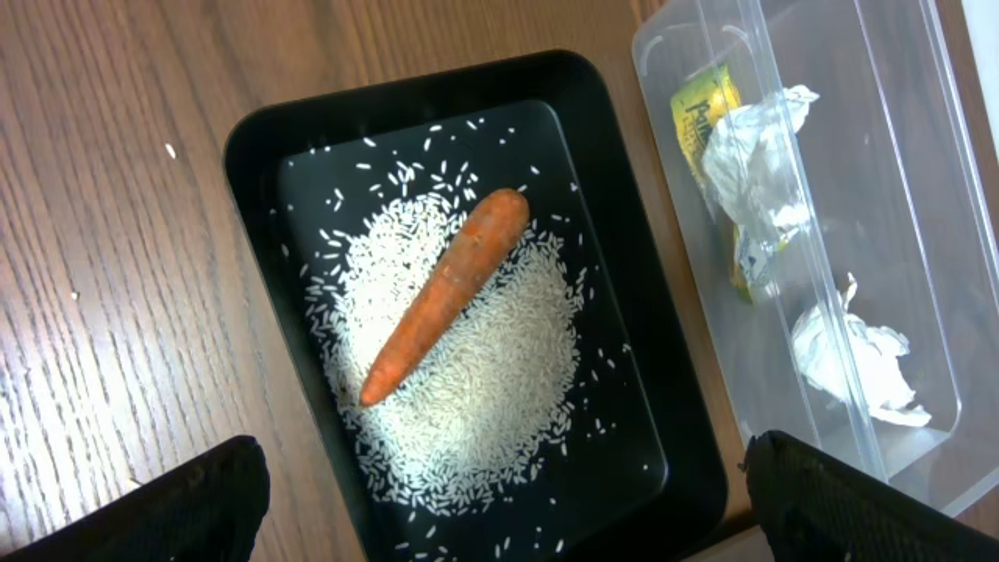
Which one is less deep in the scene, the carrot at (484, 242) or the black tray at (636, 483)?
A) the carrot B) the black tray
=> A)
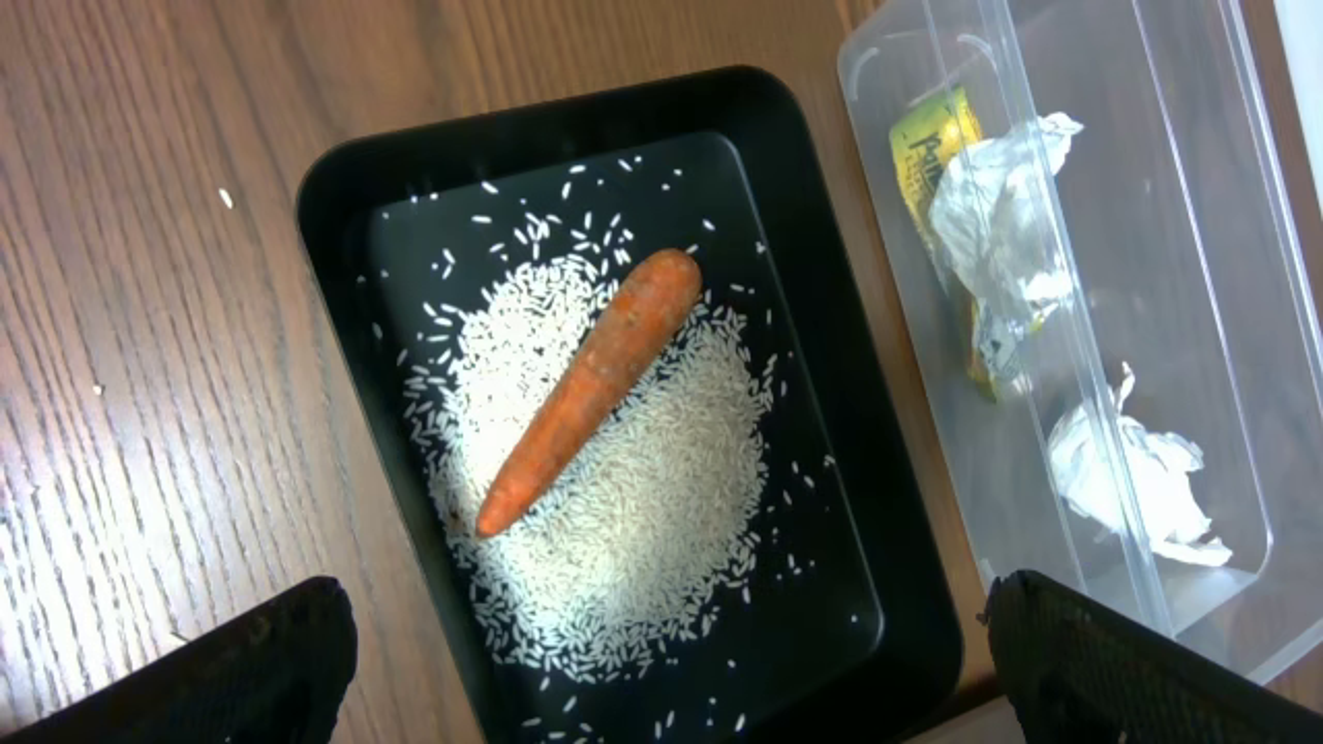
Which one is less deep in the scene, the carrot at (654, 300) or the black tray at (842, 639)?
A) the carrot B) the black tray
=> A)
